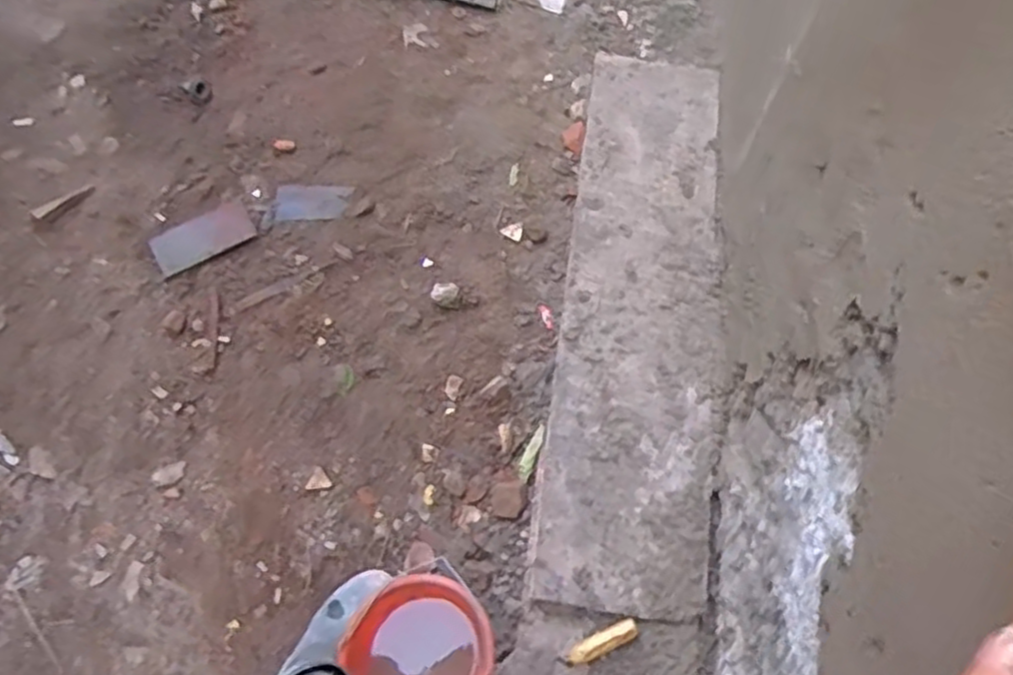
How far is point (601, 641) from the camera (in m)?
1.21
